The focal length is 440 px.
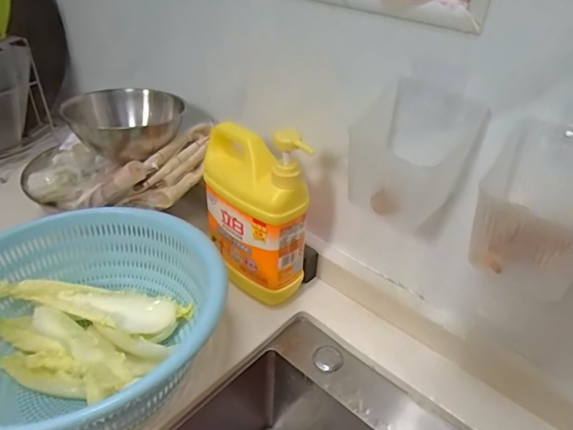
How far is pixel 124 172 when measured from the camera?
0.526 m

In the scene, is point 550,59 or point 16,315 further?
point 16,315

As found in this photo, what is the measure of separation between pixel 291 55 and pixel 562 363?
1.626 ft

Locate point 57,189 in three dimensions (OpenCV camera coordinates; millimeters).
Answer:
(-343, -38, 656)

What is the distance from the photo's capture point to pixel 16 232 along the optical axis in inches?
20.65

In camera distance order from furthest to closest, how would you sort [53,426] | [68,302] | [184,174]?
[184,174], [68,302], [53,426]

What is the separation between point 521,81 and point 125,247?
486 mm

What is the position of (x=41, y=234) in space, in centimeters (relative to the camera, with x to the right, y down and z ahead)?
(-30.4, 2.4, 54.4)

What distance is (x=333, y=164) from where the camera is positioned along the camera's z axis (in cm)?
58.1

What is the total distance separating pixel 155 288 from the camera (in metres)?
0.581

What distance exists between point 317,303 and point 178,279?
194 millimetres

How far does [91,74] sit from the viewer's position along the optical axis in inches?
42.06

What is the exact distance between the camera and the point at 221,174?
55.4 cm

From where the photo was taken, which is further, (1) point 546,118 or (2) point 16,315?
(2) point 16,315

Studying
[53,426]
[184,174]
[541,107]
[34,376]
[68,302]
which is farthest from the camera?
[184,174]

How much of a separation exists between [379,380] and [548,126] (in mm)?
337

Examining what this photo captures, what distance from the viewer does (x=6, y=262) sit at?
20.76 inches

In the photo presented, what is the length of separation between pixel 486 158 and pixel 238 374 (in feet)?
1.225

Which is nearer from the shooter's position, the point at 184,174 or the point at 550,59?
the point at 550,59

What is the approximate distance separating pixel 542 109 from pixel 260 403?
0.492 metres

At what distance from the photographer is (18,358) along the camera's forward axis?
0.494 meters

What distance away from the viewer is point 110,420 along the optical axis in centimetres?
36.7

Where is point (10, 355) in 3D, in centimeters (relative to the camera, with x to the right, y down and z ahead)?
(-31.9, 16.2, 50.6)
